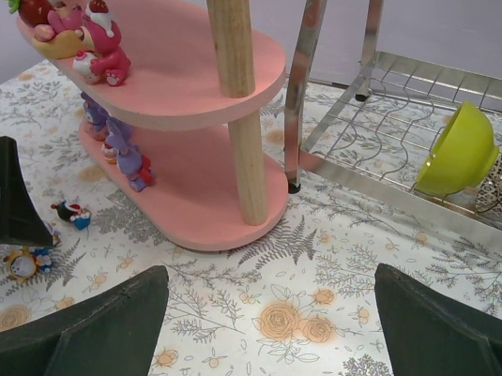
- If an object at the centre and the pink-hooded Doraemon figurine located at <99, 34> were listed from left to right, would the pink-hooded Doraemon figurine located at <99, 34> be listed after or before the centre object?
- before
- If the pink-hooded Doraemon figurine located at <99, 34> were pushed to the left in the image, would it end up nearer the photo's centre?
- no
